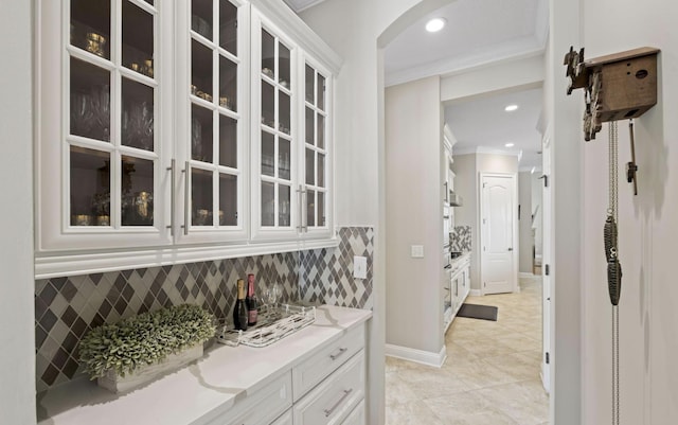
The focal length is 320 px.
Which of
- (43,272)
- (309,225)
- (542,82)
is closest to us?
(43,272)

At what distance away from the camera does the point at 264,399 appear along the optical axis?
1.15 m

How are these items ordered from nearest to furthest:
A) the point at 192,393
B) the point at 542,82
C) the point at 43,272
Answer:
the point at 43,272 < the point at 192,393 < the point at 542,82

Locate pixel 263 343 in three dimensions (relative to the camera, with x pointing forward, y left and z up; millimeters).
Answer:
(1404, 336, -582)

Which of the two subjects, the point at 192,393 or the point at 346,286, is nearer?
the point at 192,393

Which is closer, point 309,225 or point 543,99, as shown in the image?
point 309,225

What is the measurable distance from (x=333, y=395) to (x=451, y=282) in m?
3.18

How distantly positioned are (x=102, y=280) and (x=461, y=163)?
21.9ft

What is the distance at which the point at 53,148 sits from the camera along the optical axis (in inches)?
30.9

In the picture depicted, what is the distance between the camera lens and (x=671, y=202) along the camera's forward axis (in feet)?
2.21

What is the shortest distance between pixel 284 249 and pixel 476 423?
2.00 metres

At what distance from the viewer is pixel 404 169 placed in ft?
11.1

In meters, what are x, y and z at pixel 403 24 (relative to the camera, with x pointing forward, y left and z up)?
(1.99, -0.40, 1.18)

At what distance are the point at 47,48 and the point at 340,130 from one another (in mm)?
1487

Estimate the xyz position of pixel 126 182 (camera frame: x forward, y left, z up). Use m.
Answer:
(0.96, 0.64, 0.09)

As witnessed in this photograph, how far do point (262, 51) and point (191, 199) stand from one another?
0.81 metres

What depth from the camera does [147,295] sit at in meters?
1.32

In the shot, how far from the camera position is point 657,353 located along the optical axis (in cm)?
72

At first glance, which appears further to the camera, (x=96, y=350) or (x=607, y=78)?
(x=96, y=350)

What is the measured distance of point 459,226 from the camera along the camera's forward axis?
6738 mm

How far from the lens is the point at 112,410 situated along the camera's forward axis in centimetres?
92

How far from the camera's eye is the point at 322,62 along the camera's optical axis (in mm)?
1927

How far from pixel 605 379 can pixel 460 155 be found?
6.09m
